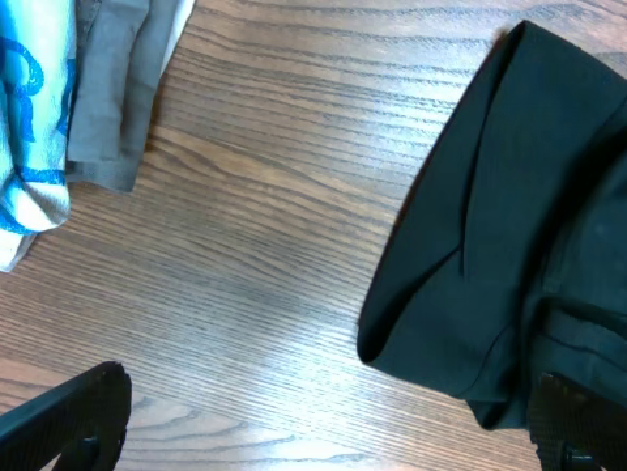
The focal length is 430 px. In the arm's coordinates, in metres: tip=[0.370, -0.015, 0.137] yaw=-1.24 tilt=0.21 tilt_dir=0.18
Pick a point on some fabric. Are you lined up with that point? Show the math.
Fabric: at (564, 266)
Spot straight below the gripper: (323, 233)
Gap right in the picture: about 0.129 m
Gap up in the picture: about -0.013 m
Picture right, in the arm's axes = (cos(yaw), sin(yaw)) = (cos(-1.24), sin(-1.24)) = (0.325, -0.946)
Picture up, in the arm's axes = (-sin(yaw), cos(yaw)) = (0.946, 0.325)
Move = gap right * picture right + gap up * picture up = 0.129 * (0.325, -0.946) + (-0.013) * (0.946, 0.325) = (0.030, -0.126) m
Goal = tip + move = (0.370, -0.015) + (0.030, -0.126) = (0.400, -0.141) m
Distance to move = sqrt(0.030^2 + (-0.126)^2) = 0.130 m
Lined up (within 0.02 m)? 0.130 >= 0.02, so no
